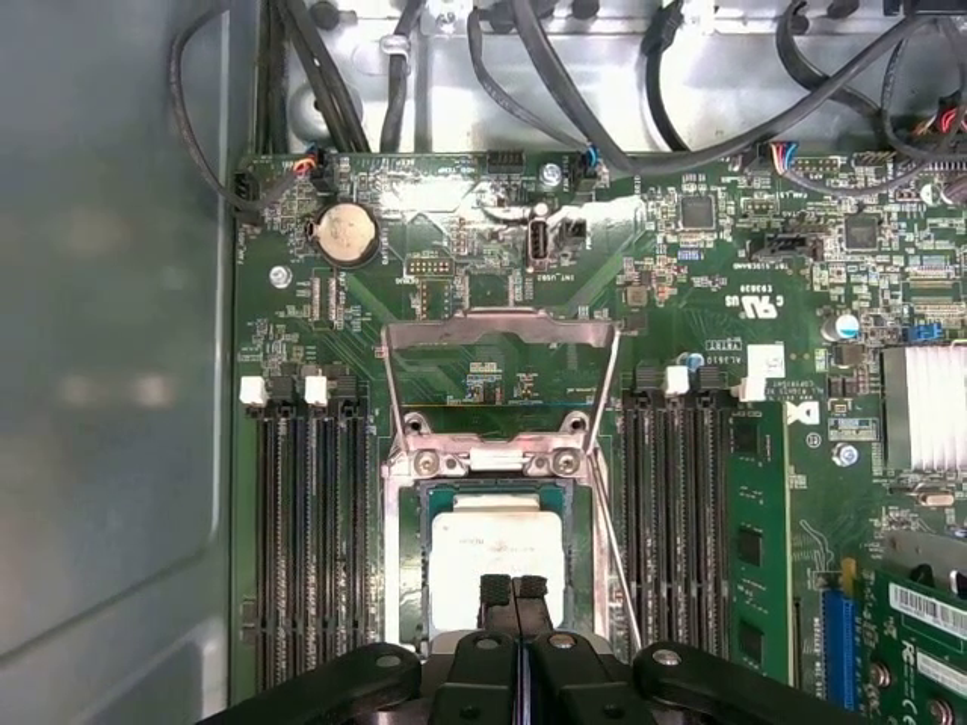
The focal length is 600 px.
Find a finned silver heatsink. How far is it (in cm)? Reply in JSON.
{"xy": [925, 378], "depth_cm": 19.4}
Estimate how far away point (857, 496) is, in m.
0.204
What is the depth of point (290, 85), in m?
0.228
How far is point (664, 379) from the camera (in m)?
0.195
